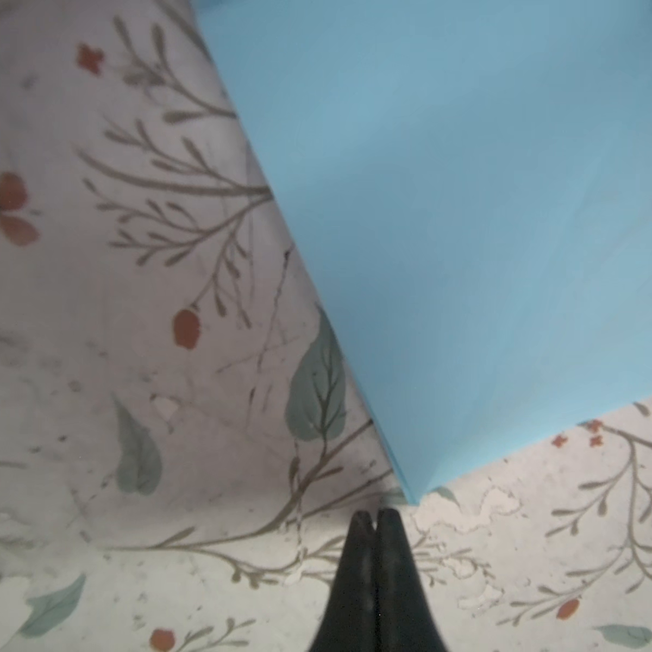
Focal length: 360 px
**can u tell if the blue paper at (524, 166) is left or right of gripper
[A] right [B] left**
[A] right

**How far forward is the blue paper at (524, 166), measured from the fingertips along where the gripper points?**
1.2 cm

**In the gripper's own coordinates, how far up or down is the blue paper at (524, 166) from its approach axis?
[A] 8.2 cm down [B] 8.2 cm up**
[B] 8.2 cm up

